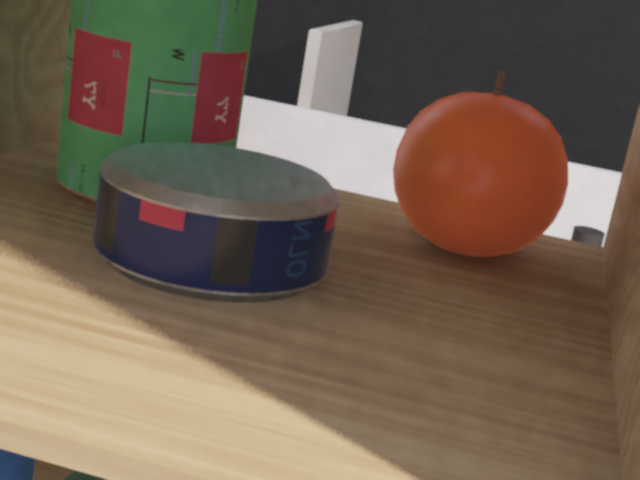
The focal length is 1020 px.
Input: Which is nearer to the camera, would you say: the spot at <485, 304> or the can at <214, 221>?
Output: It looks like the can at <214, 221> is nearer.
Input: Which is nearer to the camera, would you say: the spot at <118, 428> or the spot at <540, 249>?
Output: It looks like the spot at <118, 428> is nearer.
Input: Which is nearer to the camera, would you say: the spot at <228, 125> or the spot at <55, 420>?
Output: It looks like the spot at <55, 420> is nearer.
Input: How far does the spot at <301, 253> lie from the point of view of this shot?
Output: 339 mm from the camera.
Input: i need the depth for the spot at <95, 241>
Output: Approximately 351 mm.
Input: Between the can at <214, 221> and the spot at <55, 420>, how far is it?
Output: Close to 97 mm.
